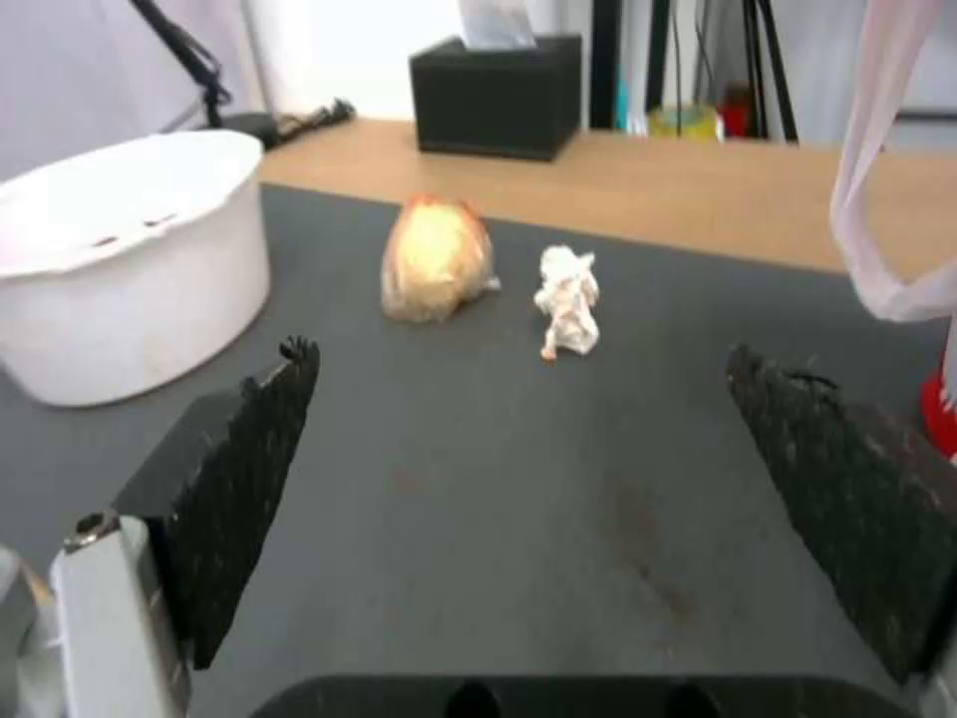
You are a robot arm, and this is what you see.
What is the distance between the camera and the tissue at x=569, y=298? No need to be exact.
32 cm.
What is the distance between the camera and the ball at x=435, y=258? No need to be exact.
36 cm.
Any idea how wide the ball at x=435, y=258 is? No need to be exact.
9 cm.
